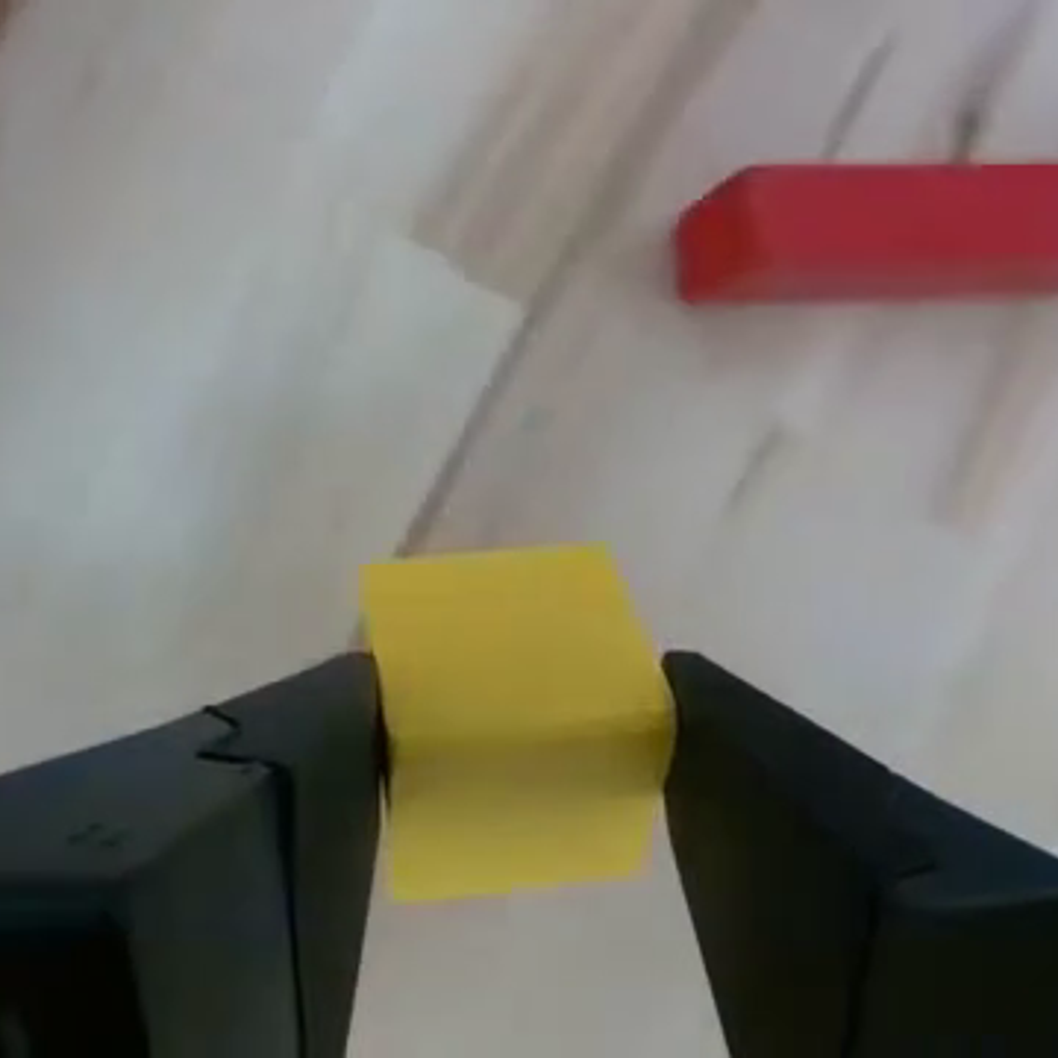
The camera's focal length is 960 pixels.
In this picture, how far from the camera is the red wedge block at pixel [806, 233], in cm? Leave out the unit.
13.0

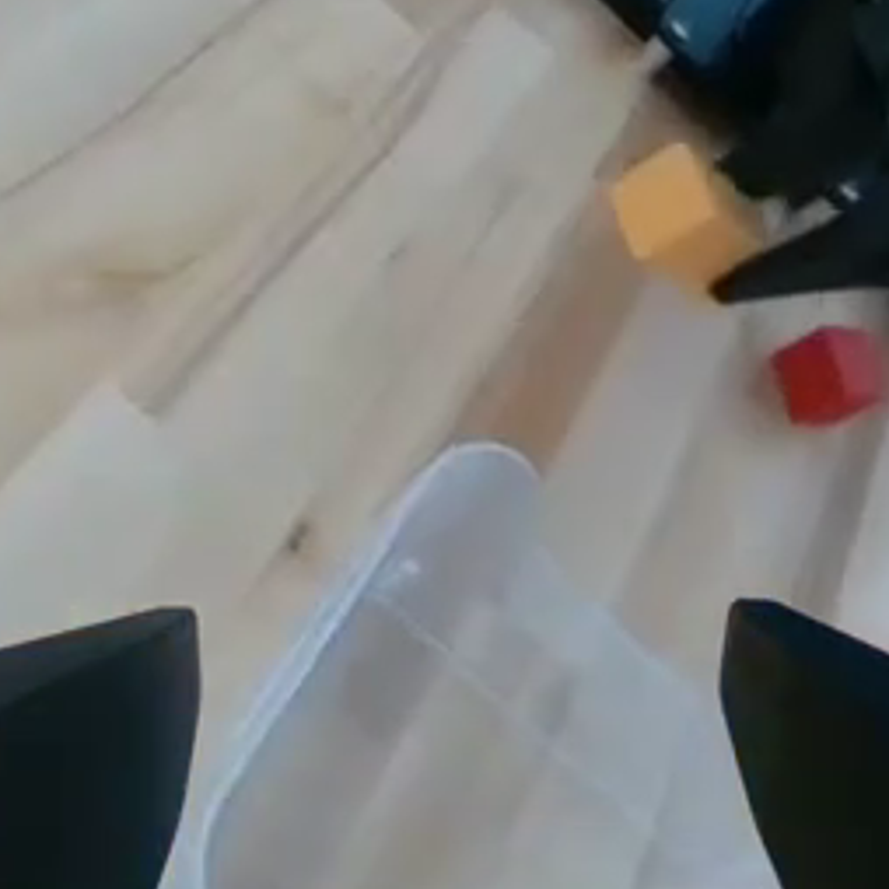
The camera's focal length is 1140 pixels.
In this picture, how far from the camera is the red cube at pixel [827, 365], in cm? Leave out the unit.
45.1

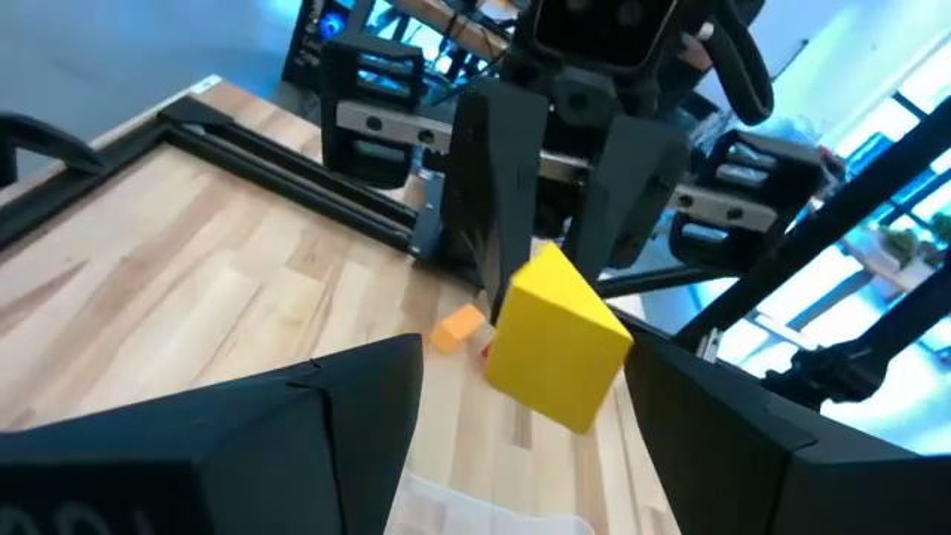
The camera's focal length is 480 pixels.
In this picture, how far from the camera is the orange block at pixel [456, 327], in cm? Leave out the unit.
53.1

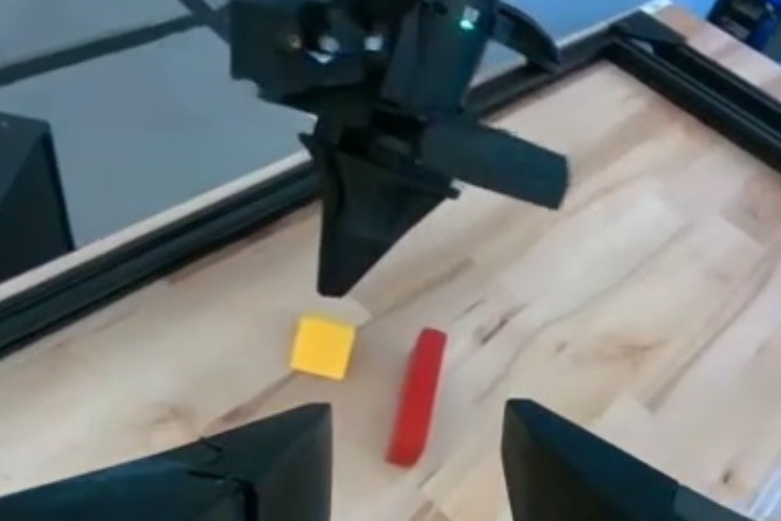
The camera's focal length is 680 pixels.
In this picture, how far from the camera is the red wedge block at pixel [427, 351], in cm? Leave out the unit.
37.6

